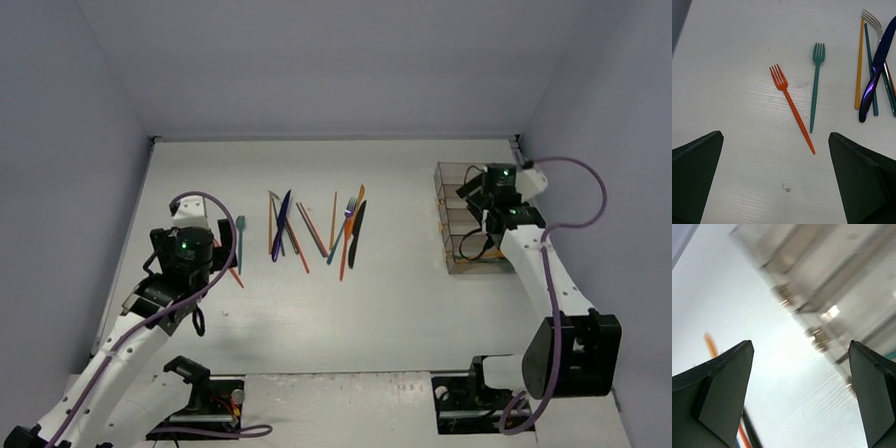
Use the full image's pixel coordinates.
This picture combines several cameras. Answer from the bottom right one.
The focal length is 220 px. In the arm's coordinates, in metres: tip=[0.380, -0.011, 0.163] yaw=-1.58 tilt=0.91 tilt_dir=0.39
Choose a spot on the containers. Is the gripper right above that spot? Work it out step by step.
Containers: at (862, 250)
Spot straight below the gripper: (855, 326)
Error right in the image ≈ 0.009 m
Error up in the image ≈ 0.102 m
Image right, in the arm's axes = (cos(yaw), sin(yaw)) = (cos(-1.58), sin(-1.58)) = (-0.009, -1.000)
Image up, in the arm's axes = (-sin(yaw), cos(yaw)) = (1.000, -0.009)
Move = error right × image right + error up × image up = 0.009 × (-0.009, -1.000) + 0.102 × (1.000, -0.009) = (0.102, -0.010) m
Goal = tip + move = (0.380, -0.011) + (0.102, -0.010) = (0.482, -0.021) m
Distance to move = √(0.102² + (-0.010)²) = 0.102 m
Lined up (within 0.02 m)? 0.102 ≥ 0.02, so no
